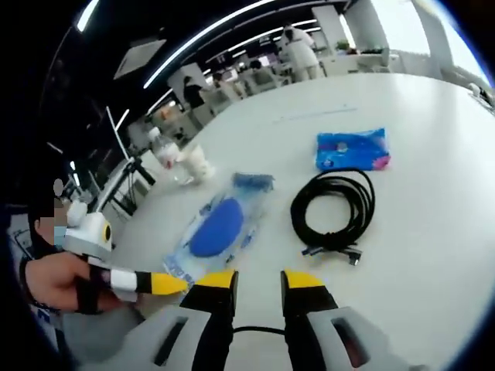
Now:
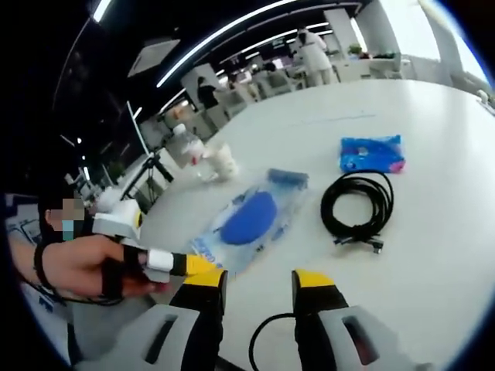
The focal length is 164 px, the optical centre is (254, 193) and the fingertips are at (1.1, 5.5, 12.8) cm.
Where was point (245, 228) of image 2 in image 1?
[212, 239]
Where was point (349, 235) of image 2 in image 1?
[320, 244]
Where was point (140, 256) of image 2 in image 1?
[104, 276]
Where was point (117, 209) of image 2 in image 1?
[84, 224]
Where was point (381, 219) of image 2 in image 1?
[361, 224]
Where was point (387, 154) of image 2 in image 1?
[370, 150]
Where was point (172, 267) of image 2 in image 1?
[137, 287]
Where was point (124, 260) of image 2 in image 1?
[91, 279]
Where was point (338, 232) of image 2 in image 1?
[310, 240]
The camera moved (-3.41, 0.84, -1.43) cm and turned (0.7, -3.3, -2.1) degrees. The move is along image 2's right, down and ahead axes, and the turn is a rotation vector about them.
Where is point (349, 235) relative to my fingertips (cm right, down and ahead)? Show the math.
Match in image 1: (320, 244)
Lens distortion: too large to triangulate
Depth: about 16.3 cm
Right of the camera: about 10.9 cm
Down from the camera: about 4.8 cm
Offset = (right, down, depth) - fingertips = (10.9, 4.8, 16.3) - (1.1, 5.5, 12.8) = (9.8, -0.7, 3.5) cm
Between the fingers? no
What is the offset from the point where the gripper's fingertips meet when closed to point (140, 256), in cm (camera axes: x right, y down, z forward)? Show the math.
Match in image 1: (104, 276)
Lens distortion: too large to triangulate
Depth: about 14.7 cm
Right of the camera: about -13.4 cm
Down from the camera: about 7.4 cm
Offset = (right, down, depth) - fingertips = (-13.4, 7.4, 14.7) - (1.1, 5.5, 12.8) = (-14.5, 1.9, 1.9) cm
Between the fingers? no
